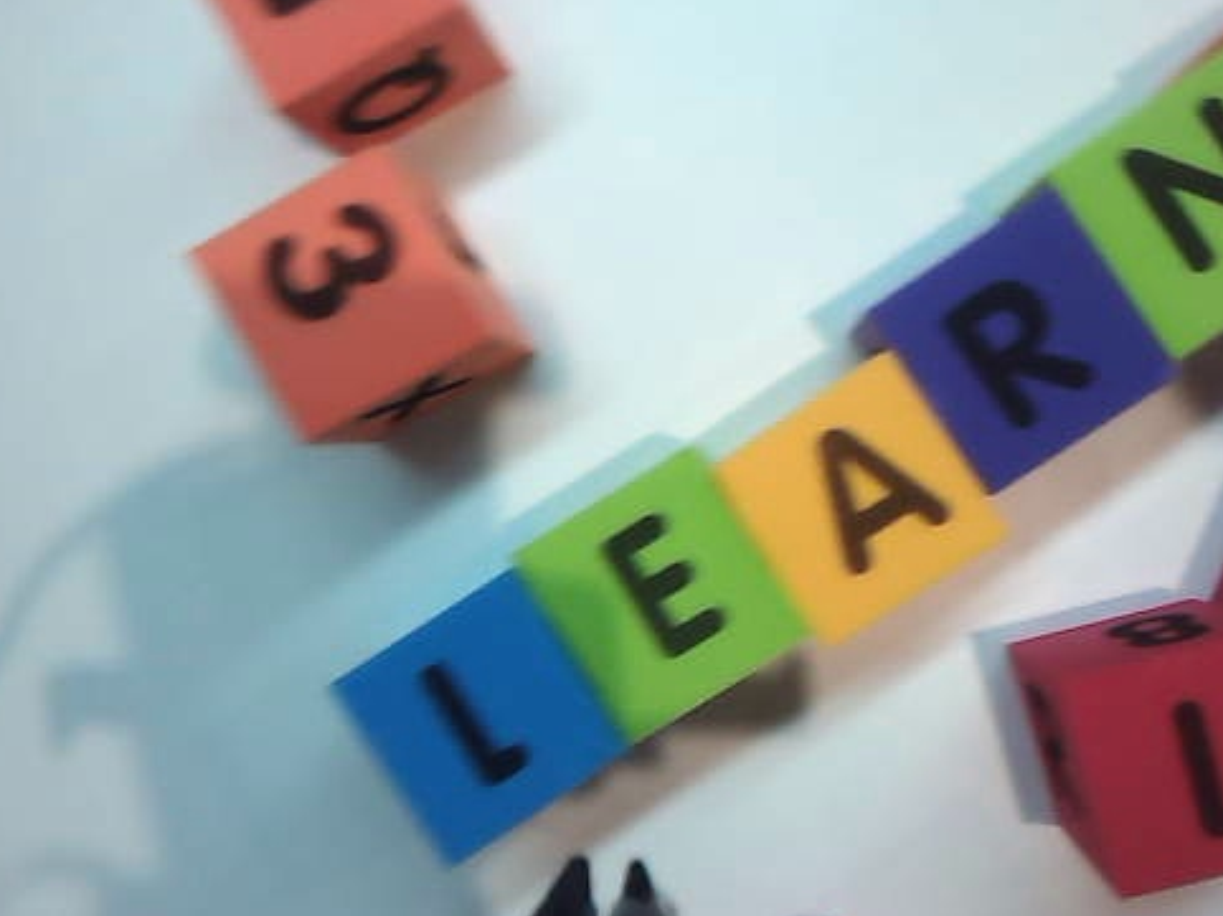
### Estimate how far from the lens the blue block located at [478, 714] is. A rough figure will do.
roughly 0.26 m

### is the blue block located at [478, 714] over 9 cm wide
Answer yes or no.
no

